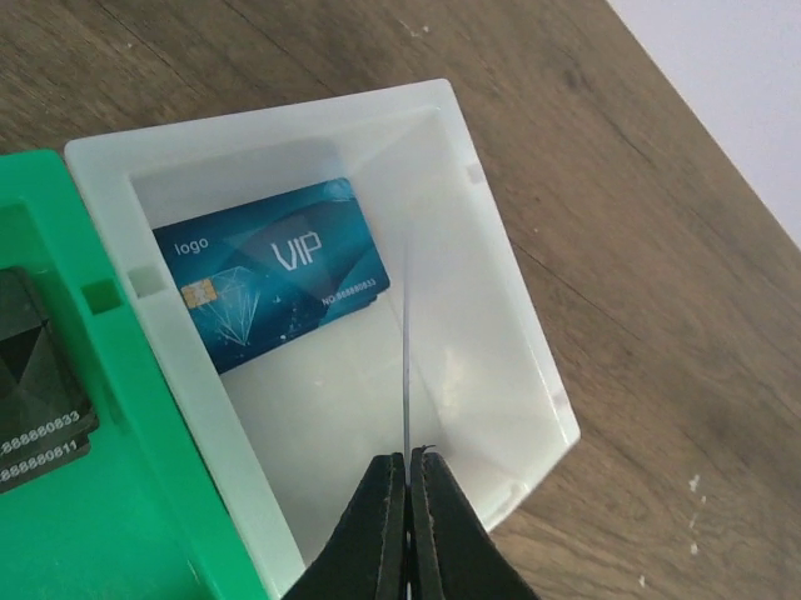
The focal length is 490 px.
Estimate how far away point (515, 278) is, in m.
0.179
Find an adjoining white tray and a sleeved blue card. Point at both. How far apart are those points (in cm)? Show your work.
Adjoining white tray: pixel (290, 425), depth ≈ 20.6 cm
Sleeved blue card: pixel (265, 269), depth ≈ 19.4 cm
Offset across the image ≈ 6.5 cm
Depth offset = 20.6 − 19.4 = 1.2 cm
Straight-line distance = √(offset across the image² + depth offset²) = √(6.5² + 1.2²) = 6.6 cm
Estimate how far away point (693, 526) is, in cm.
35.1
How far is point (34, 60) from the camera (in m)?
0.175
